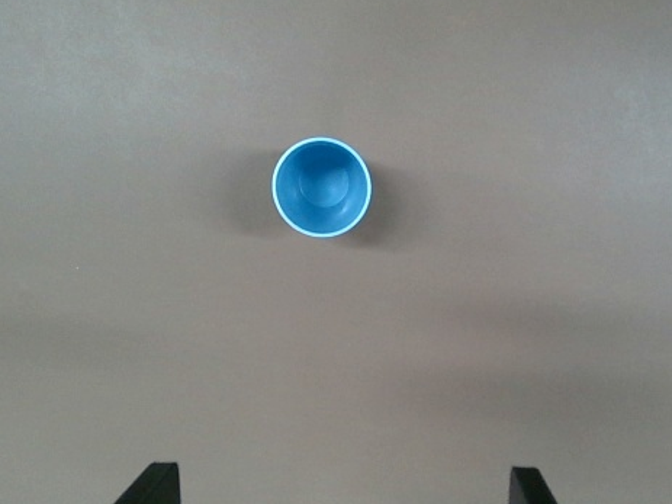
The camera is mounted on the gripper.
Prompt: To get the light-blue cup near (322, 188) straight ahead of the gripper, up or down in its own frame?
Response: It's up.

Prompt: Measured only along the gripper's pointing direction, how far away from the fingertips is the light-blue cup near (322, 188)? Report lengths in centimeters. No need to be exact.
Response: Close to 40 cm.

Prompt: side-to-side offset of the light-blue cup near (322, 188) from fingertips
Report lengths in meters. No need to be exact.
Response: Best guess: 0.05 m left.

